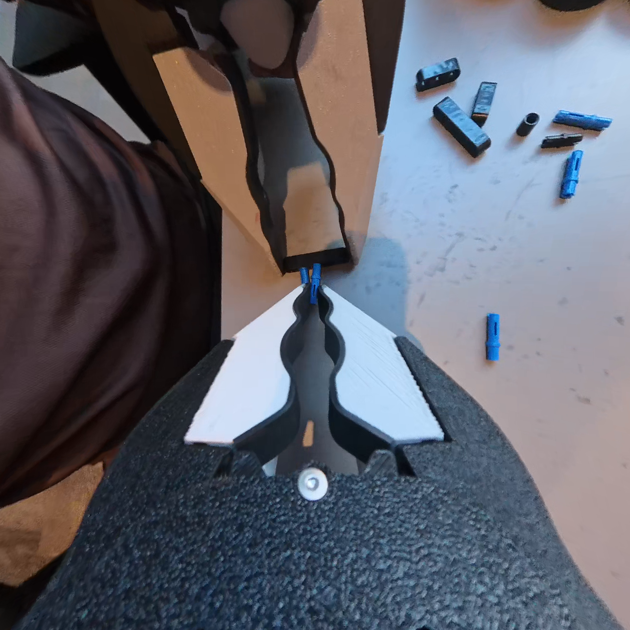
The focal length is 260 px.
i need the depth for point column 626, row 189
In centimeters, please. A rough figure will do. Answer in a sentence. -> Its depth is about 13 centimeters.
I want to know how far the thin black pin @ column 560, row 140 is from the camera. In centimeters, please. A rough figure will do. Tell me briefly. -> 14 centimeters.
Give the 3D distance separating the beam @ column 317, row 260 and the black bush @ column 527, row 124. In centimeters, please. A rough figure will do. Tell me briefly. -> ~13 centimeters
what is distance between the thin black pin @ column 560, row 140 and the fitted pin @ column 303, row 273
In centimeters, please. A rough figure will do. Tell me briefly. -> Around 15 centimeters.
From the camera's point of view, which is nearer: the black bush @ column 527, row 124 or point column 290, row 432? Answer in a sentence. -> Point column 290, row 432 is closer to the camera.
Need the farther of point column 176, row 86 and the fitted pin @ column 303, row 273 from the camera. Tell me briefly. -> Farther: the fitted pin @ column 303, row 273
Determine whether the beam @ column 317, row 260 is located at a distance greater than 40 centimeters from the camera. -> no
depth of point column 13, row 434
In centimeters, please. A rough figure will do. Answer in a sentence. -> It's roughly 15 centimeters from the lens.
